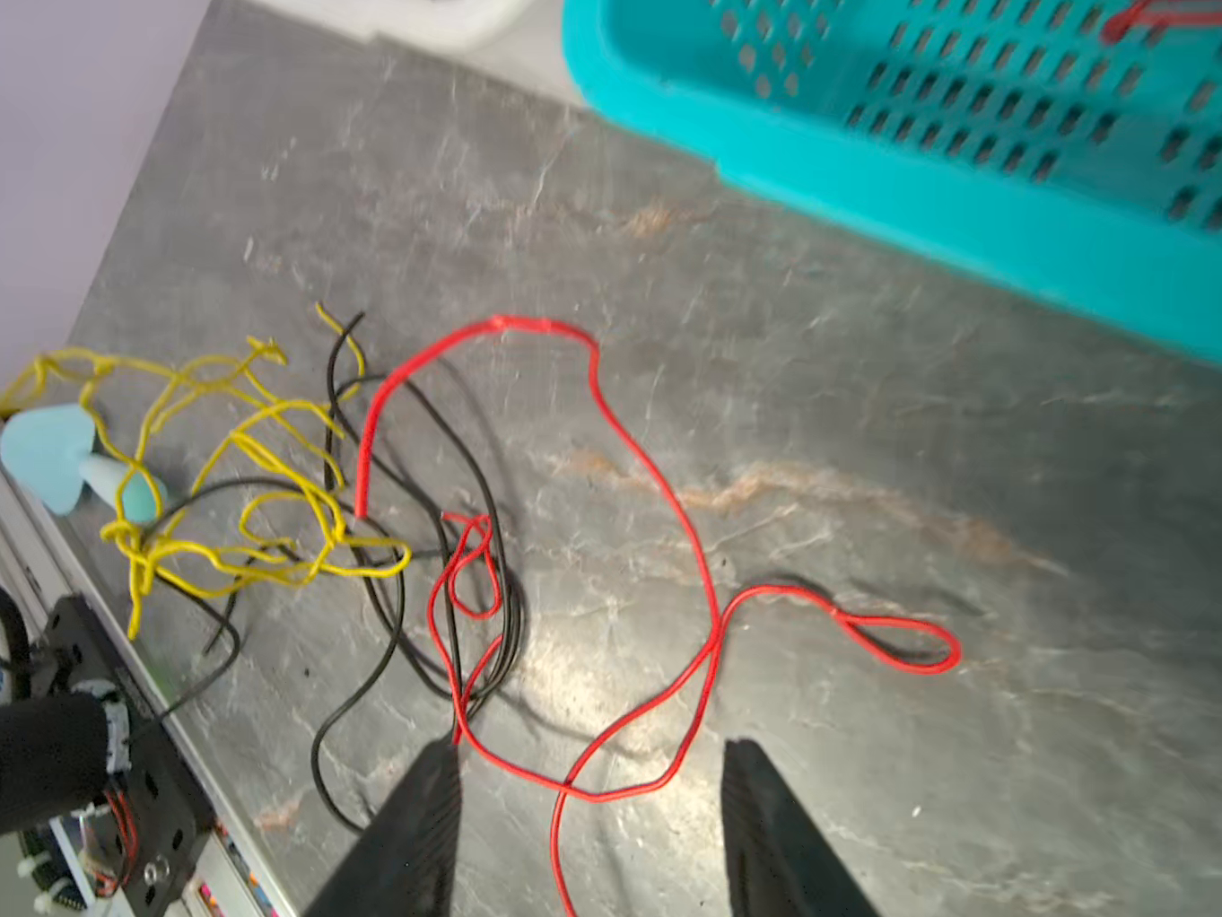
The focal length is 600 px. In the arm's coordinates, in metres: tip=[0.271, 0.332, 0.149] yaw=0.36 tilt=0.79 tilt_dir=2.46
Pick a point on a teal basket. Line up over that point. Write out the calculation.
Teal basket: at (1186, 183)
Where the gripper would land: (756, 650)
Offset right in the image ≈ 0.132 m
Offset up in the image ≈ 0.130 m
Image right, in the arm's axes = (cos(yaw), sin(yaw)) = (cos(0.36), sin(0.36)) = (0.936, 0.352)
Image up, in the arm's axes = (-sin(yaw), cos(yaw)) = (-0.352, 0.936)
Move = offset right · image right + offset up · image up = 0.132 · (0.936, 0.352) + 0.130 · (-0.352, 0.936) = (0.078, 0.168) m
New position = tip + move = (0.271, 0.332) + (0.078, 0.168) = (0.349, 0.500) m
Length of the move = √(0.078² + 0.168²) = 0.185 m
Lined up already (within 0.02 m)? 0.185 ≥ 0.02, so no
